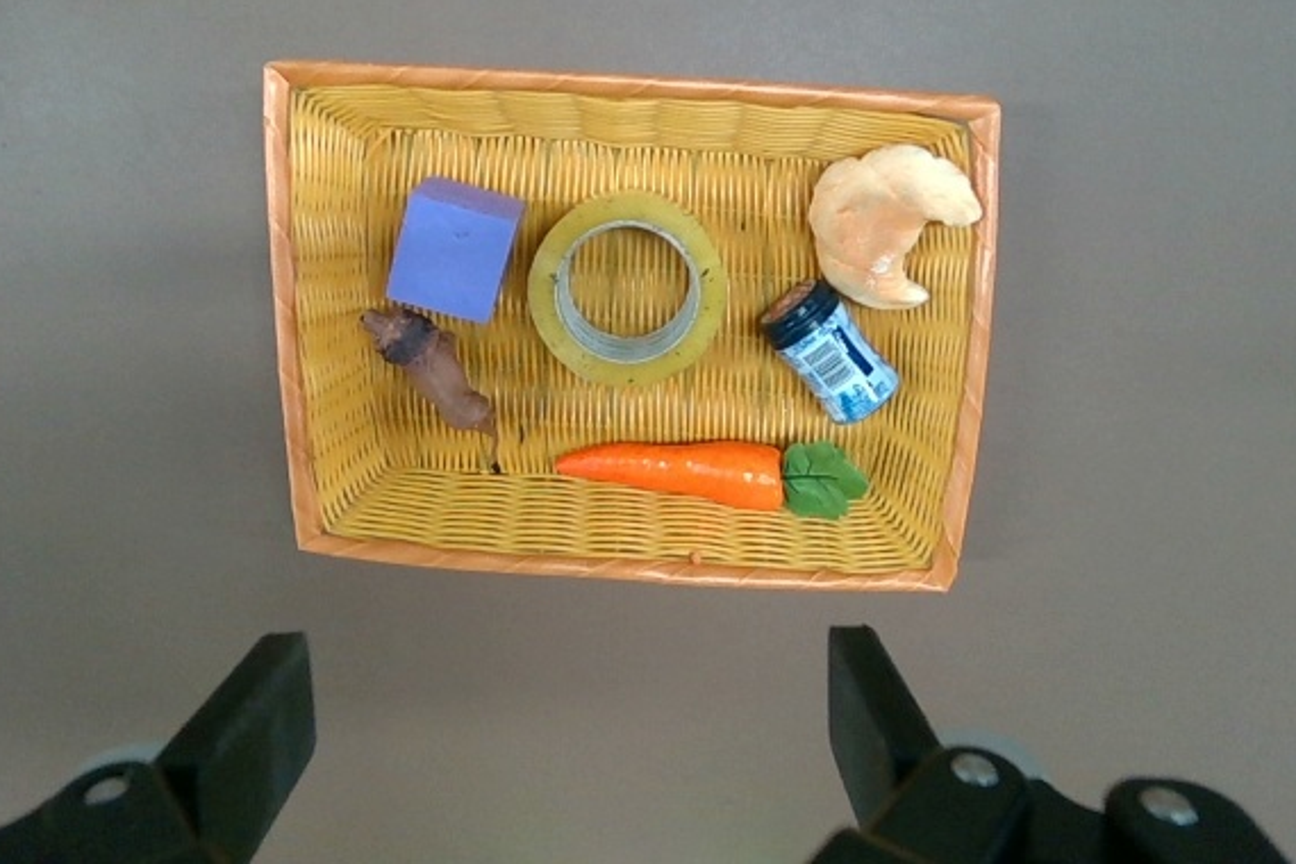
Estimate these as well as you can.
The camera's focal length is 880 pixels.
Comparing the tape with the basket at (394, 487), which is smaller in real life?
the tape
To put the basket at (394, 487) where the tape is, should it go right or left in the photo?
right
